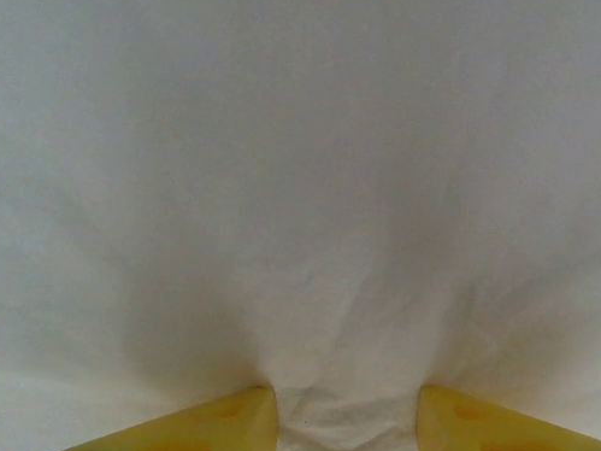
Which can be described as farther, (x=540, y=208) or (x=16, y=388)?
(x=16, y=388)

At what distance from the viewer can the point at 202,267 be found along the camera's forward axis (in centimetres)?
7.9

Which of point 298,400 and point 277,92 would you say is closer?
point 277,92

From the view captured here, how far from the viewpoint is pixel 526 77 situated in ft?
0.204

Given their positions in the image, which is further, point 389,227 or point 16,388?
point 16,388

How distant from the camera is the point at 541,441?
0.065 meters

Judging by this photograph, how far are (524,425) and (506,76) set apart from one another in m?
0.052

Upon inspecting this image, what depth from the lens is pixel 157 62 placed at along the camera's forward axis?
0.065m

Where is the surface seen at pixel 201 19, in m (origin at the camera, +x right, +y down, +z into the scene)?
(-0.013, -0.027, 0.063)

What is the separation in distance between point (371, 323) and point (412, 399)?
0.021 metres

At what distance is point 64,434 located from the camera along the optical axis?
0.100 meters

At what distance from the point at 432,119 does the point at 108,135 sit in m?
0.047

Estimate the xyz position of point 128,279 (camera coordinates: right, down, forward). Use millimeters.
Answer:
(-29, 9, 82)

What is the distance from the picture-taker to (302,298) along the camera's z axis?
0.080 meters

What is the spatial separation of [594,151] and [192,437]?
0.073 m

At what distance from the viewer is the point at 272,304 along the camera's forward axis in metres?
0.081

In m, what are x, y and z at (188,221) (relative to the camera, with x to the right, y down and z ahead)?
(-0.017, -0.001, 0.076)

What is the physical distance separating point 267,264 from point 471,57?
43 millimetres

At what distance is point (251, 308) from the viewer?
8.2 centimetres

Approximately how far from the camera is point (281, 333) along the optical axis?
84mm

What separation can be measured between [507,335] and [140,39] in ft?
0.248
